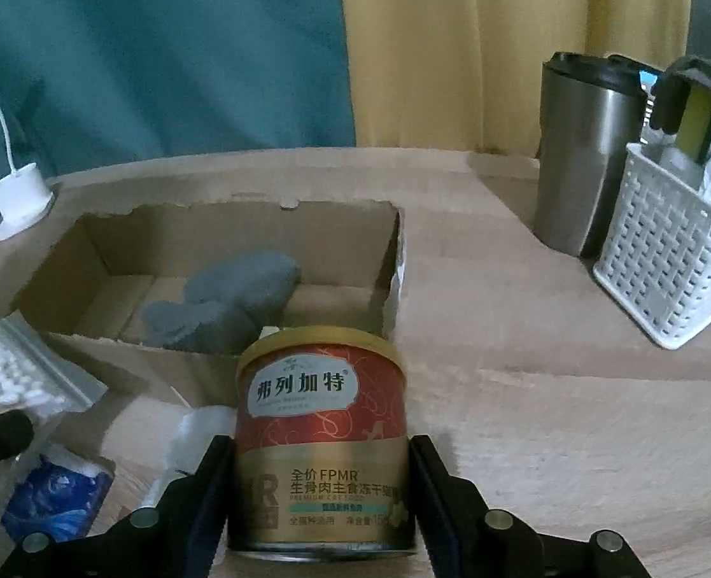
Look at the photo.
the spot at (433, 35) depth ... 370 millimetres.
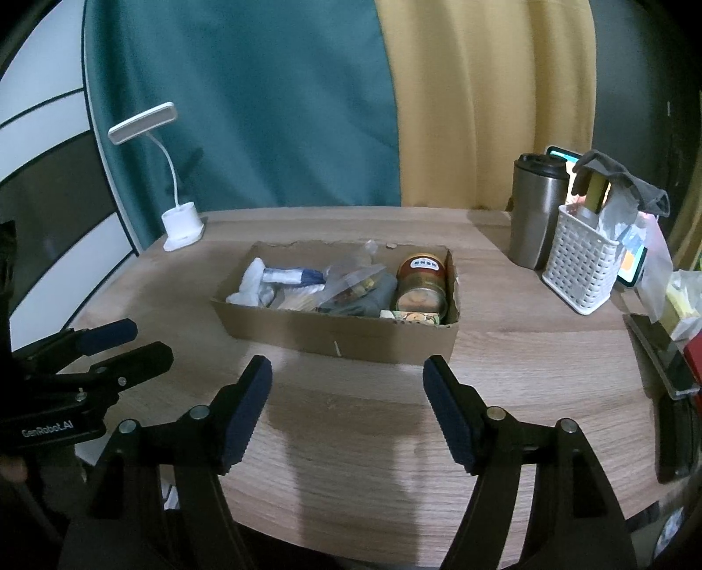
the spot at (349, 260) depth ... 327 millimetres.
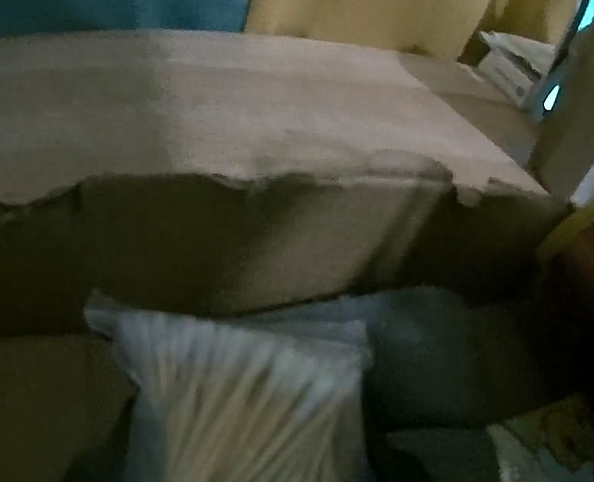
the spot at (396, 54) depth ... 435 millimetres.
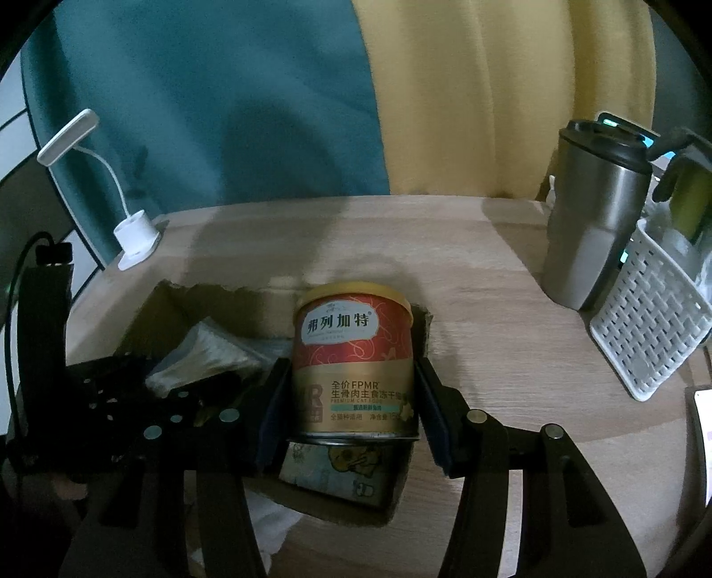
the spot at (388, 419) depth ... 86 millimetres.
